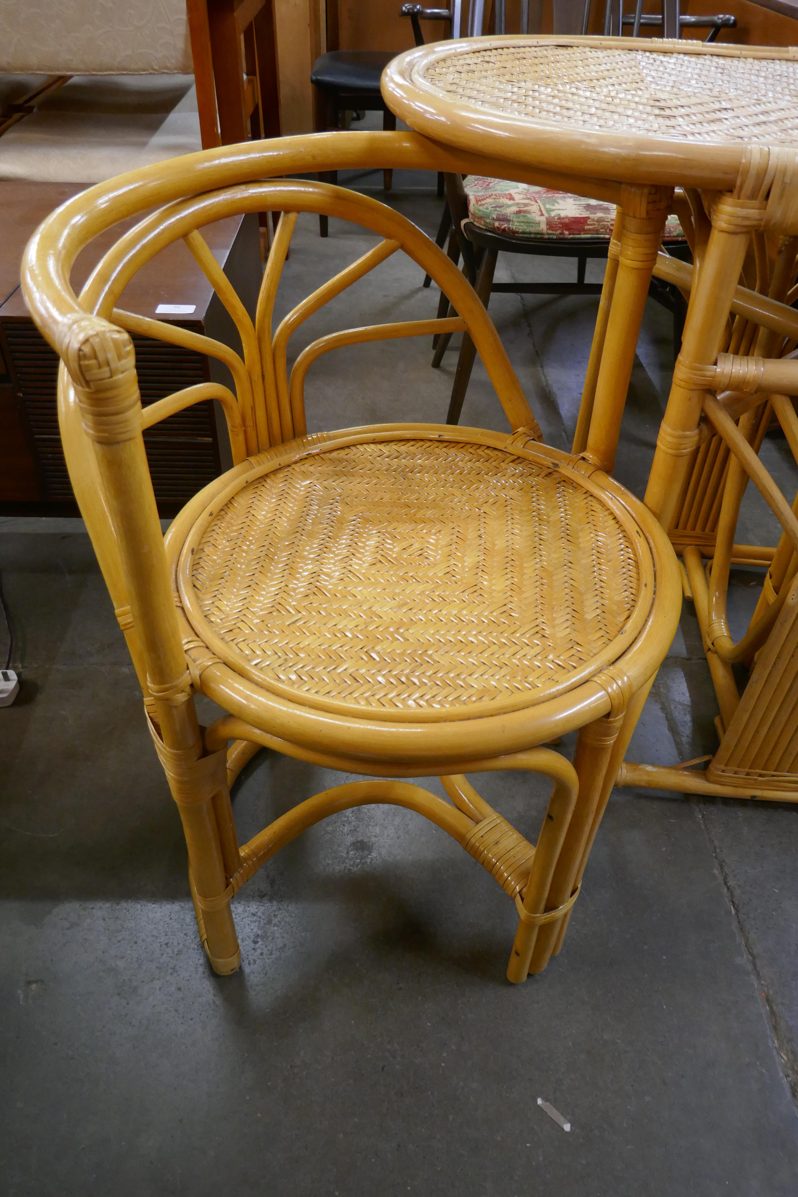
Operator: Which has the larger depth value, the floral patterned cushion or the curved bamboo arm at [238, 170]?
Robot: the floral patterned cushion
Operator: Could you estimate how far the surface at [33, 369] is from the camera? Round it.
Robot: ~138 centimeters
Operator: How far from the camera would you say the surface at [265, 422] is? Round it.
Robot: ~107 centimeters
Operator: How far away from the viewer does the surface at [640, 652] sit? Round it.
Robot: ~86 centimeters
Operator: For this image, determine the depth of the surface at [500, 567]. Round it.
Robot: ~96 centimeters
